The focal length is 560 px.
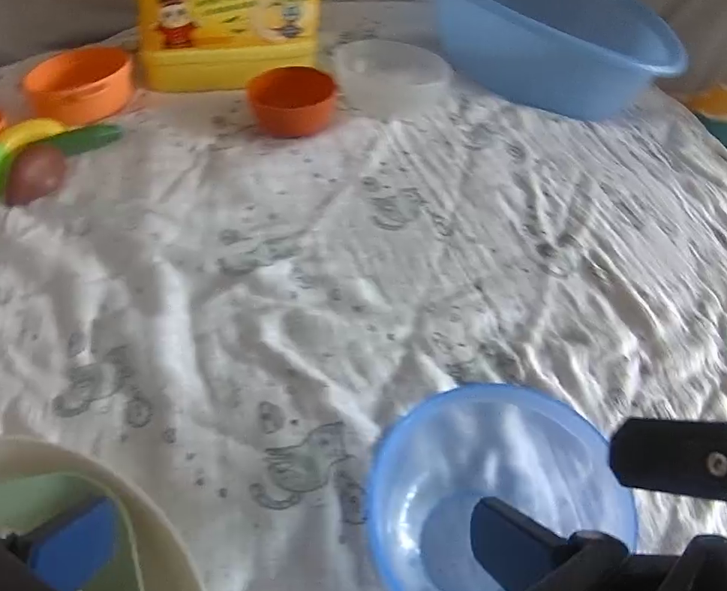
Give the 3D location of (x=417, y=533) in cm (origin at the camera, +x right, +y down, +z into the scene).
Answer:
(2.4, 9.6, 21.4)

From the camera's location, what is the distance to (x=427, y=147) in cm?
40.9

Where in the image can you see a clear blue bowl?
[498, 483]

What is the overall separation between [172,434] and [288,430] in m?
0.051

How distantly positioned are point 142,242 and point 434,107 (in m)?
0.255

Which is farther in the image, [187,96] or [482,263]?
[187,96]

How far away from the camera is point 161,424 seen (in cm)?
22.9

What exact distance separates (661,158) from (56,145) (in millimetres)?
517

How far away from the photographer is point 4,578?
0.215 ft

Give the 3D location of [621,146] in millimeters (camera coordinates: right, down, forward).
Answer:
(238, -141, 460)

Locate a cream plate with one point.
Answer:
[169, 570]

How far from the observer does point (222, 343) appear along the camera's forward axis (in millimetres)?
266

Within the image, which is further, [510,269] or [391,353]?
[510,269]

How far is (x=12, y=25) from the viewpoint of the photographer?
0.467m

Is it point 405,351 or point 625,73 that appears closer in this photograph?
point 405,351

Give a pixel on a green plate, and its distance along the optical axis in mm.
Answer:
(1, 495), 183 mm

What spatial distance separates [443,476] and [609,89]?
15.05 inches

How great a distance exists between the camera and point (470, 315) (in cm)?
29.7

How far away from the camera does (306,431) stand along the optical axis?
0.238 metres

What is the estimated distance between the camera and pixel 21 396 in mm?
230
